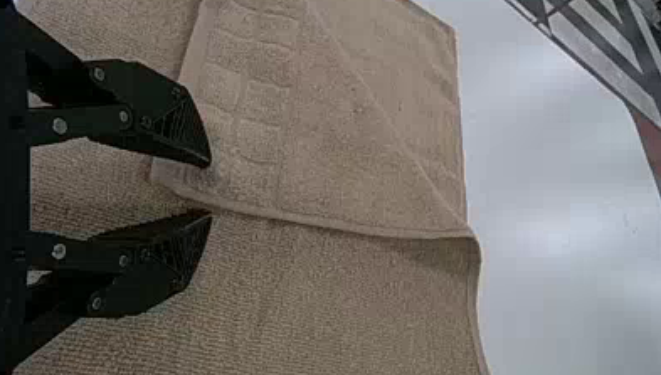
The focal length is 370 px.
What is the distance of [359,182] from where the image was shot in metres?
0.253

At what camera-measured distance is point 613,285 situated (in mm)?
428

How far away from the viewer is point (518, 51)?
52.8cm

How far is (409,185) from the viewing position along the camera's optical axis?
272mm

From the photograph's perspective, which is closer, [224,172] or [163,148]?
[163,148]

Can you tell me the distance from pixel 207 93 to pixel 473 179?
0.254m

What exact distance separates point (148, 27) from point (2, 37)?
0.132m

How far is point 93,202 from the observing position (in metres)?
0.172

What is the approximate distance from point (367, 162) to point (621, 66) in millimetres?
5329

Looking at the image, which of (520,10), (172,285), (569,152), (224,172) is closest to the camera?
(172,285)

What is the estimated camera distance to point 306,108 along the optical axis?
0.829 feet

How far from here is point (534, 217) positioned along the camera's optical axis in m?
0.386

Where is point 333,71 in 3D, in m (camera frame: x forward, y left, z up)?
(0.277, -0.003, 0.088)

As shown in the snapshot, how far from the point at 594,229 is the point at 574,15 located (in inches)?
179.34

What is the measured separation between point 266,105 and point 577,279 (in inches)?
14.86

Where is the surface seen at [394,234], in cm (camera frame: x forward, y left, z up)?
(25.3, -4.5, -3.3)

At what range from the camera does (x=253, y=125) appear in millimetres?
228

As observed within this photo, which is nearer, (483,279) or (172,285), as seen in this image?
(172,285)

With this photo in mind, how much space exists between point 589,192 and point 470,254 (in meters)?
0.315

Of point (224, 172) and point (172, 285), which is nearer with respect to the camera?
point (172, 285)

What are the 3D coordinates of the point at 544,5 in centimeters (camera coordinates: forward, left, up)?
(342.8, -204.3, 173.9)

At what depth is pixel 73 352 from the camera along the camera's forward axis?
0.488ft

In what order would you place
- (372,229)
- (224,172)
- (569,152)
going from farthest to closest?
1. (569,152)
2. (372,229)
3. (224,172)
